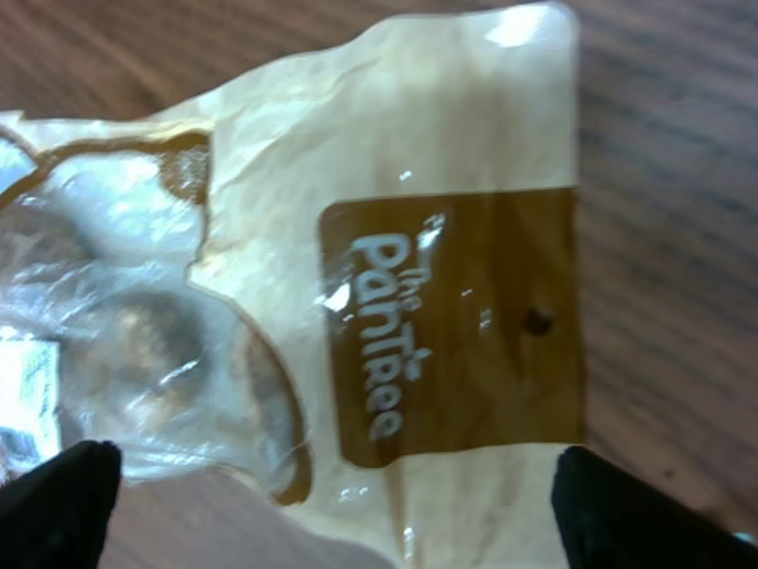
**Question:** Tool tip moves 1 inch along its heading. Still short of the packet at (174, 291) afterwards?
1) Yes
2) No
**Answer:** 1)

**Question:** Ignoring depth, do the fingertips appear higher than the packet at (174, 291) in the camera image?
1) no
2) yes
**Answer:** 1)

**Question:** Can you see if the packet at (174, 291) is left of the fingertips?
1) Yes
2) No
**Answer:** 1)

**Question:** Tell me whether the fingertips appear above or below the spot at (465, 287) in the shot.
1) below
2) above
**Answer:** 1)

